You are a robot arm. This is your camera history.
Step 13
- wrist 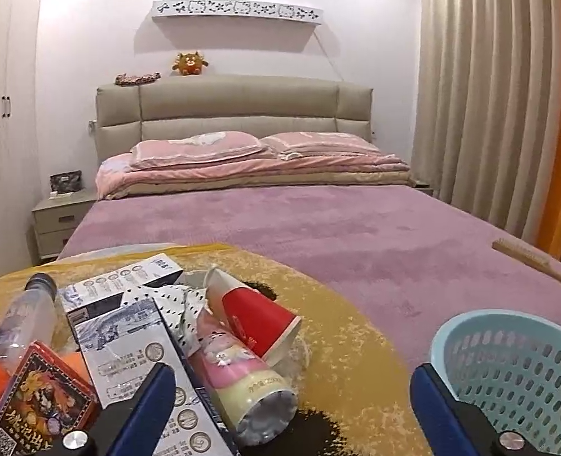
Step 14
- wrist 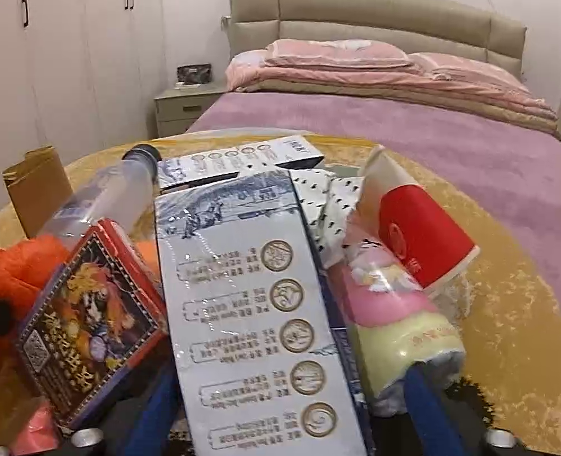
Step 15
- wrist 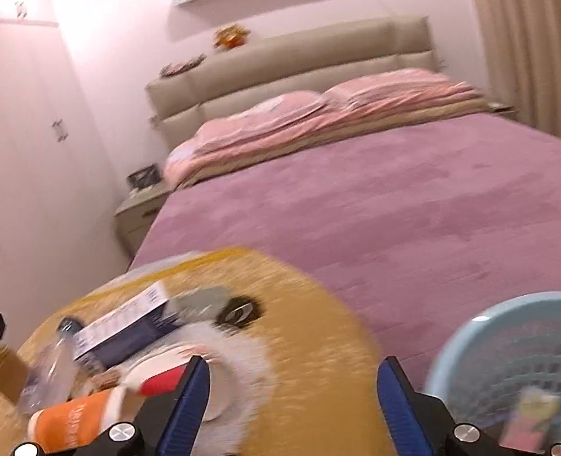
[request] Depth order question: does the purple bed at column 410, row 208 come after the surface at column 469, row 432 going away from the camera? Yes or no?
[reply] yes
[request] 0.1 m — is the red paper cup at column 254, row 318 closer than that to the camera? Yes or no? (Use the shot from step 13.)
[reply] no
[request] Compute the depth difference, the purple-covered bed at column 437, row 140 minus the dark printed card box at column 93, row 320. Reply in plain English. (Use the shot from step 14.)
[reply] The gap is 0.89 m.
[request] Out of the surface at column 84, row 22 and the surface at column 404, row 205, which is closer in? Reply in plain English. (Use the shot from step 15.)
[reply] The nearer one is the surface at column 404, row 205.
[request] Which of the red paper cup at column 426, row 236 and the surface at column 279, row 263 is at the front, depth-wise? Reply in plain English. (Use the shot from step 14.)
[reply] The surface at column 279, row 263, I think.
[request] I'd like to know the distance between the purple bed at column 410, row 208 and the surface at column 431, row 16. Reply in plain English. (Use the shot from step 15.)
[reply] Somewhere around 2.06 m.
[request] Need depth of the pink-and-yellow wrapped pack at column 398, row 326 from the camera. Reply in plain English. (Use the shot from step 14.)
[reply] Around 0.12 m.
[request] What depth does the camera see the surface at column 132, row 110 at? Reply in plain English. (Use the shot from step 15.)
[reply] 2.21 m, roughly.
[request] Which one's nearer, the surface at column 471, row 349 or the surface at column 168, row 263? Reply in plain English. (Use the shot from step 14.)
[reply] The surface at column 168, row 263.
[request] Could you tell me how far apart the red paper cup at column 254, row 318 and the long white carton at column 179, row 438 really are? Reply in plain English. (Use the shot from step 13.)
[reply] It's about 0.11 m.
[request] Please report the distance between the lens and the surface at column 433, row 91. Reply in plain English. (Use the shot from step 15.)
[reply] Somewhere near 1.60 m.
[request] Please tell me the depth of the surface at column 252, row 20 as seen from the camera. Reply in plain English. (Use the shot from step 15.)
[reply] 2.03 m from the camera.
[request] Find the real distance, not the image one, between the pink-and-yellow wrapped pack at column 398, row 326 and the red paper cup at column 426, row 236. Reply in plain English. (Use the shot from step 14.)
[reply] Just about 0.05 m.
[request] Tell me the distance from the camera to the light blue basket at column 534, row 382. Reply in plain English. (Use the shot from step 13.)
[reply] Roughly 0.35 m.
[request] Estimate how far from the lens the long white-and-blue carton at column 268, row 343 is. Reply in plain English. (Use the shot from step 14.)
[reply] Looks like 0.11 m.
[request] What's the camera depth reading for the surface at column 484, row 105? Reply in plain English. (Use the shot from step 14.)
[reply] The surface at column 484, row 105 sits about 1.40 m away.
